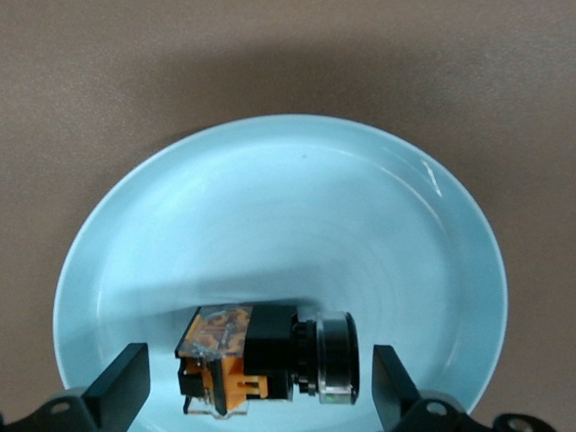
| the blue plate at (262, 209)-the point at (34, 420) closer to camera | the point at (34, 420) |
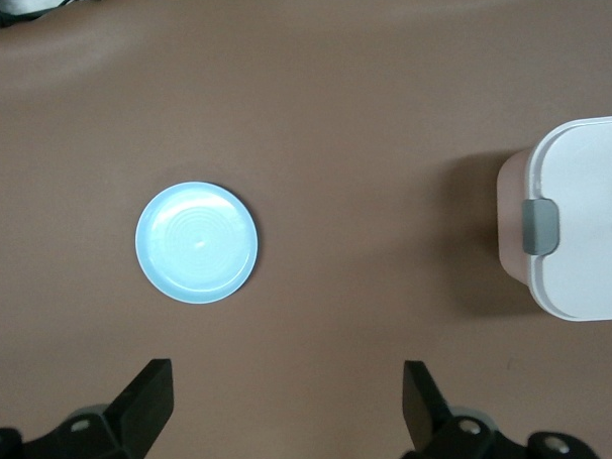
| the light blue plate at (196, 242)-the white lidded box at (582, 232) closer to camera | the white lidded box |
